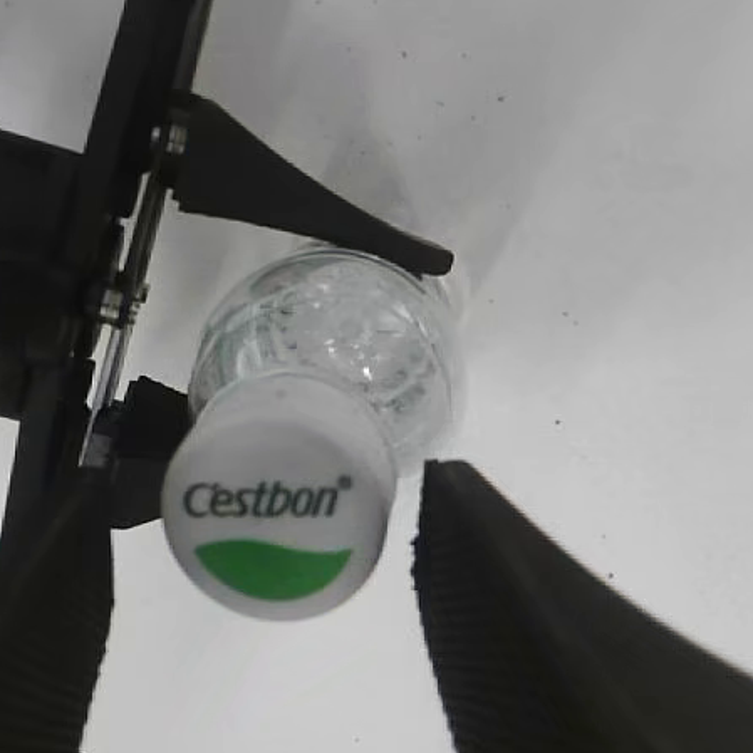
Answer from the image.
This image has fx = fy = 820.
For alignment with the bottle at (324, 393), how should the TCP move across and up or down in its own frame, in cm? Answer in JSON. Use signs: + is right and down. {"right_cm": 0.8, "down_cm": -2.3}
Give the end-effector-frame move to the white cap, all three parts. (in cm) Answer in JSON. Count right and down and forward as positive. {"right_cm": 0.1, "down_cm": -1.4, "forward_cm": -1.2}
